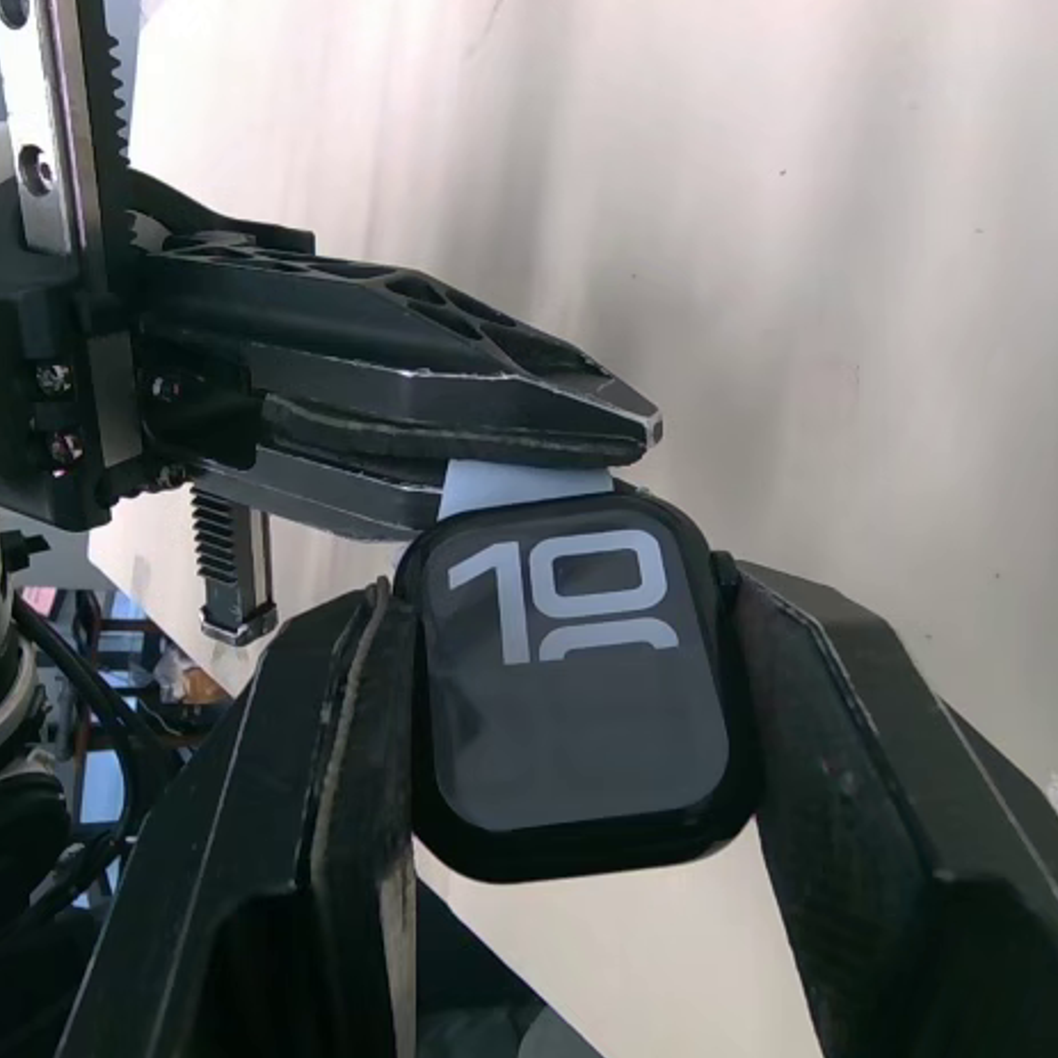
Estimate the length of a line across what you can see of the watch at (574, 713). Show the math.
Actual size ≈ 3.8 cm
Edges: (546, 502), (596, 873)
Size in pixels = √((596 − 546)² + (873 − 502)²) = 374 px
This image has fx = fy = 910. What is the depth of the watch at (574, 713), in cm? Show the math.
Distance = focal length × actual size / size in pixels = 910 × 3.8 / 374 = 9.2 cm
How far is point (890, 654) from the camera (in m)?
0.071
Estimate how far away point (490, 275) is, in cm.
22.2
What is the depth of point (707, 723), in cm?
8.3
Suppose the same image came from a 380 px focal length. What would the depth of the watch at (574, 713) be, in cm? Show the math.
Distance = focal length × actual size / size in pixels = 380 × 3.8 / 374 = 3.9 cm
